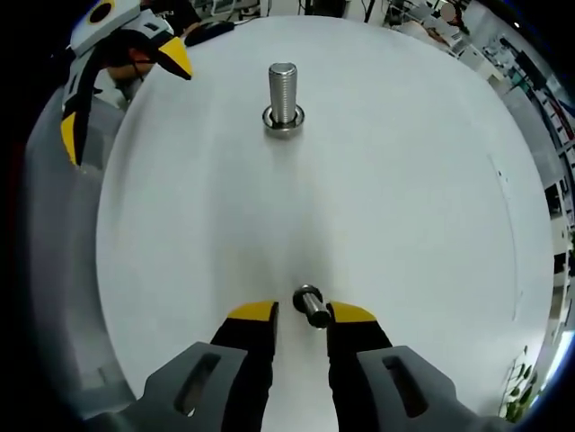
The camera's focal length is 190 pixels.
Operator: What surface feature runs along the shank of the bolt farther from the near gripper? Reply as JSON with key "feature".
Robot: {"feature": "screw threads"}
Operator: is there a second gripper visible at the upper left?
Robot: Yes, another gripper with yellow-tipped fingers is at the upper left.
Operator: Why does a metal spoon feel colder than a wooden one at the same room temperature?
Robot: Metal conducts heat away from your hand faster than wood does.
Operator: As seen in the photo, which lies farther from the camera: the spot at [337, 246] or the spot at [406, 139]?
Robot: The spot at [406, 139]
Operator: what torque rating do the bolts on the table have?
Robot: Can't tell from the photo.
